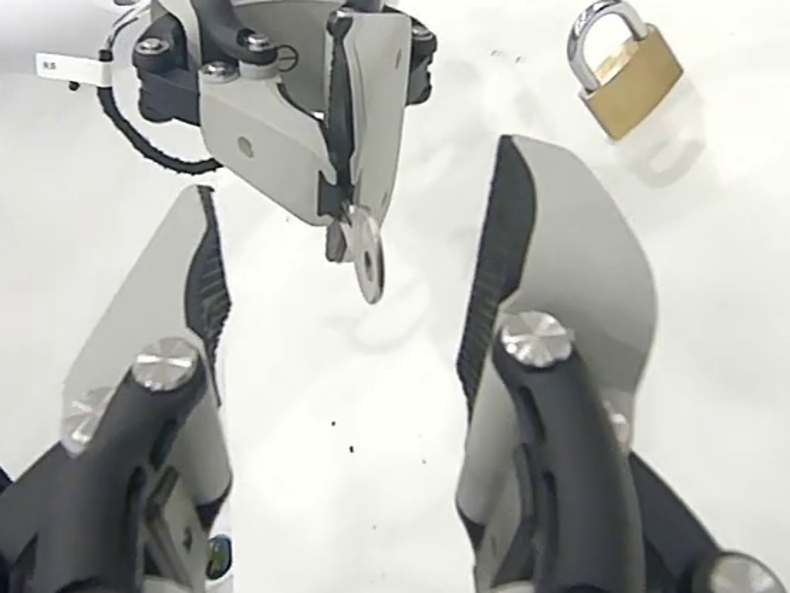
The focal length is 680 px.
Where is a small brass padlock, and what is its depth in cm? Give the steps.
Location: (627, 73)
Edge pixels: (580, 90), (661, 33)
Apparent size = √((661 - 580)² + (90 - 33)²) = 99 px
Real size ≈ 4.2 cm
Depth = focal length · real size / apparent size = 680 · 4.2 / 99 = 28.8 cm
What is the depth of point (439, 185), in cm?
38.0
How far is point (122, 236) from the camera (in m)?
2.556
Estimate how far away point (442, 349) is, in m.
0.318
